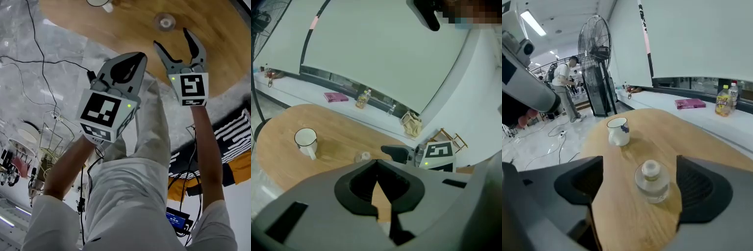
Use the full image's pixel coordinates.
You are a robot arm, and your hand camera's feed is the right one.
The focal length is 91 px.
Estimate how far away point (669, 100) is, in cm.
97.2
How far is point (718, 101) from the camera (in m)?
0.47
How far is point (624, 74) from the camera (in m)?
2.10
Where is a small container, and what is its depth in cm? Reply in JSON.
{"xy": [652, 182], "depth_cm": 13.3}
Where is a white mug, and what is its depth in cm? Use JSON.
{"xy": [618, 131], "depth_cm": 29.8}
